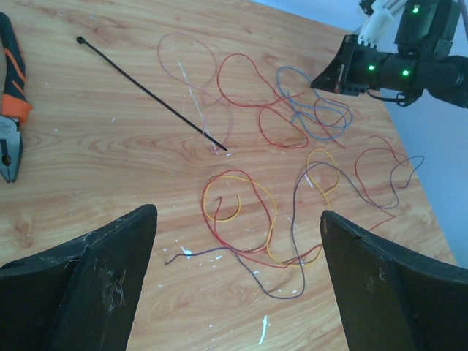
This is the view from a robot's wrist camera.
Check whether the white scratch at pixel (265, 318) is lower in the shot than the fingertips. Yes.
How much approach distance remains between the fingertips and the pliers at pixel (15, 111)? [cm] 15.2 centimeters.
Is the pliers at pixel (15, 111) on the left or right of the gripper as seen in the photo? Left.
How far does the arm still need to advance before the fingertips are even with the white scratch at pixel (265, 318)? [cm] 1.6 centimeters.
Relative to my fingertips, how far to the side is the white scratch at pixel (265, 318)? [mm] Right 36 millimeters.
